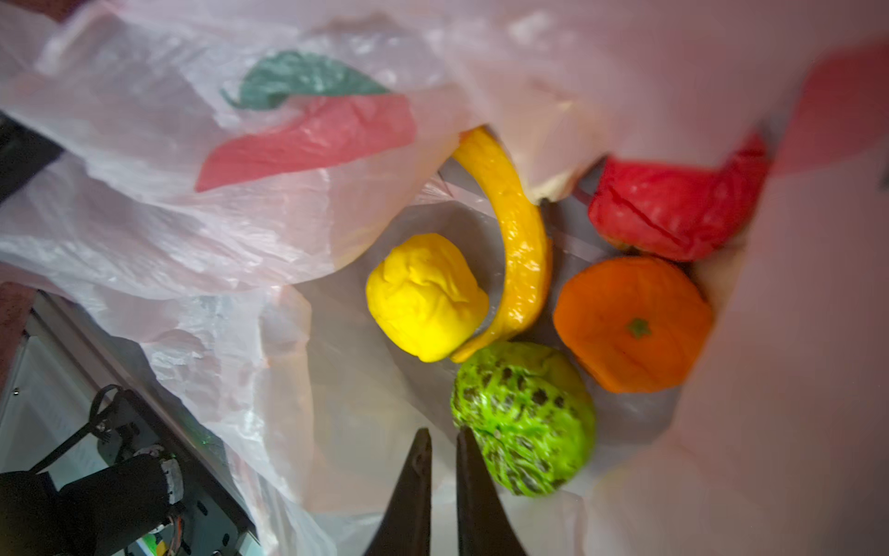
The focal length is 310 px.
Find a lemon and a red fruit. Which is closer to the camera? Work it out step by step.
Lemon: pixel (427, 300), depth: about 16.1 cm
Red fruit: pixel (671, 211), depth: about 13.1 cm
Depths: 13.1 < 16.1
Closer: red fruit
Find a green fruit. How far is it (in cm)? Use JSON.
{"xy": [523, 402], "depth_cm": 14.3}
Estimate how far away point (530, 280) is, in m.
0.174
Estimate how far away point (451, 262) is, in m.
0.171
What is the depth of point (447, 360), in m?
0.218
